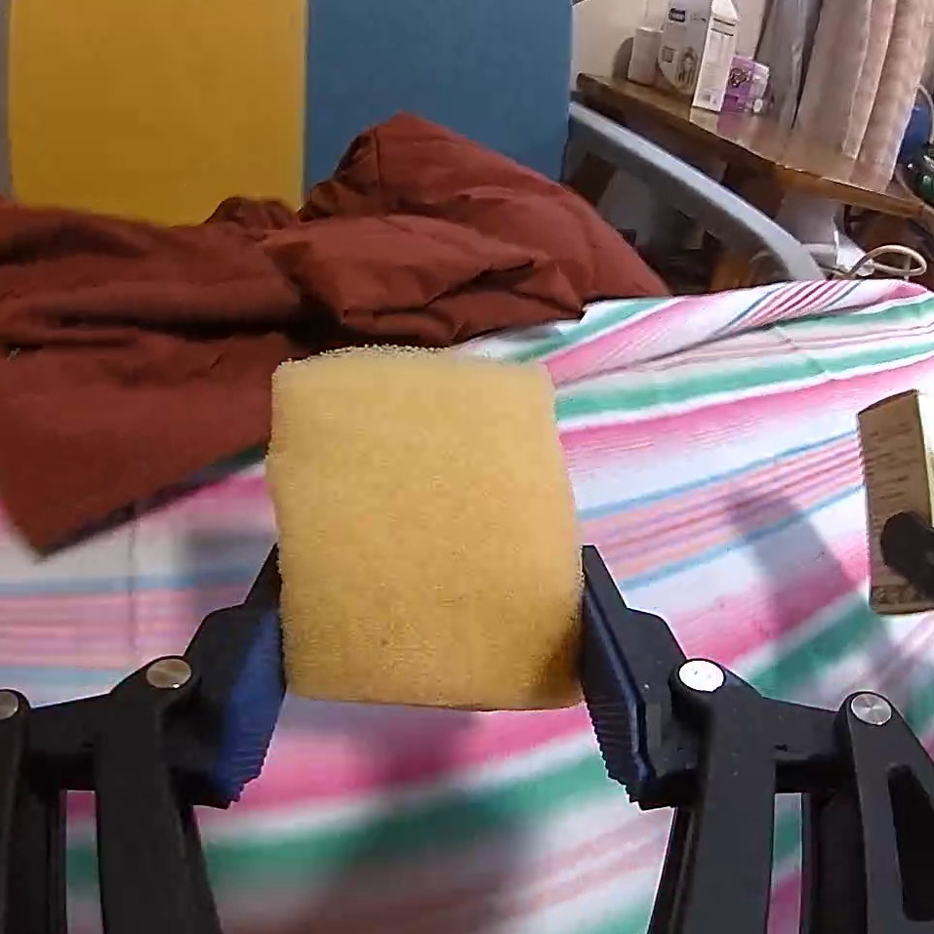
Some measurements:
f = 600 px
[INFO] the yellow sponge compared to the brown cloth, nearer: The yellow sponge.
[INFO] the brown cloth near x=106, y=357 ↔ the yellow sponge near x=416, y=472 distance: 5.0in.
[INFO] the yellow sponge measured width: 2.0in.
